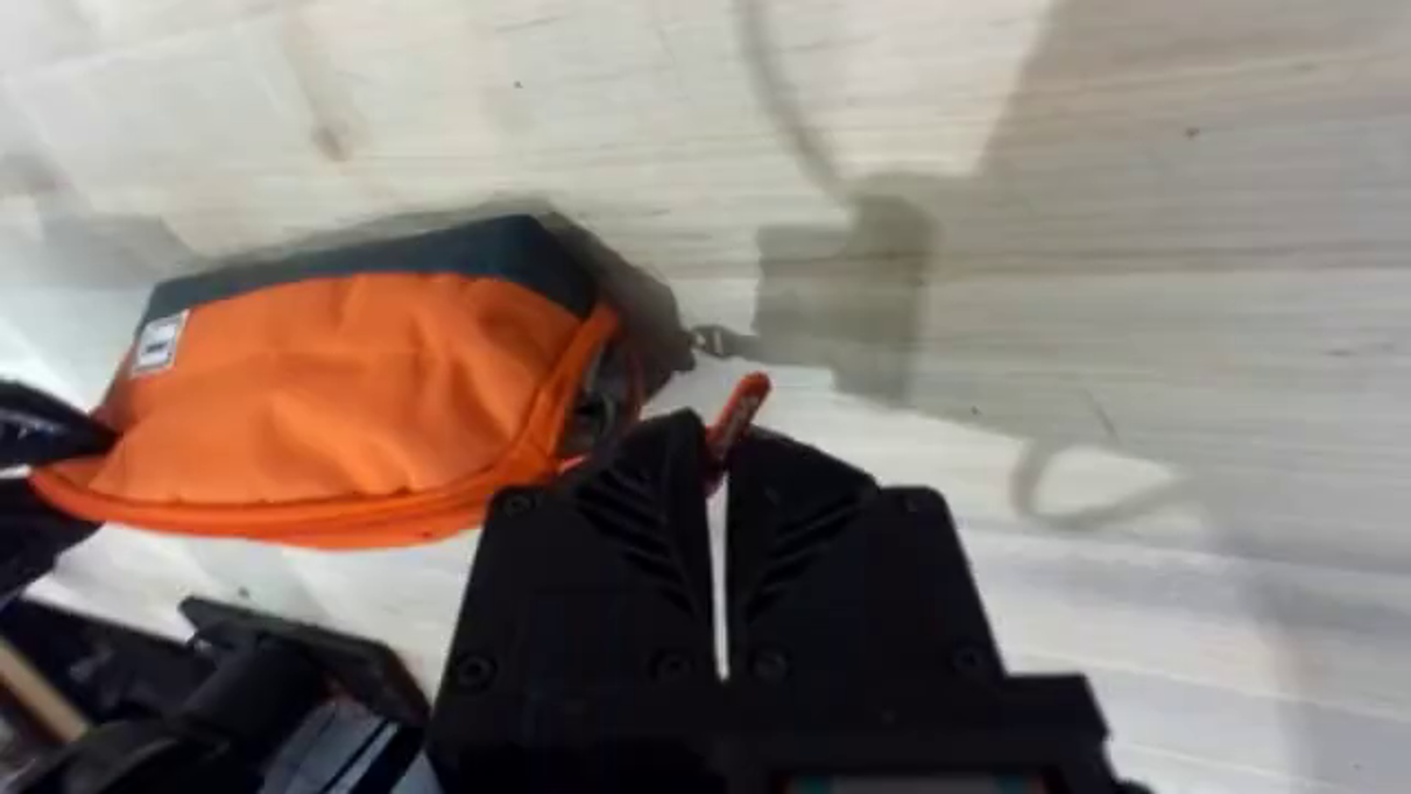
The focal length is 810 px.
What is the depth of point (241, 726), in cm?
48.3
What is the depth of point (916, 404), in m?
0.231
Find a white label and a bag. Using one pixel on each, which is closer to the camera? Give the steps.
White label: at (155, 356), depth ~ 27.2 cm
Bag: at (369, 382), depth ~ 22.0 cm
Comparison: 22.0 < 27.2
Closer to the camera: bag
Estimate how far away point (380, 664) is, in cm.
47.5
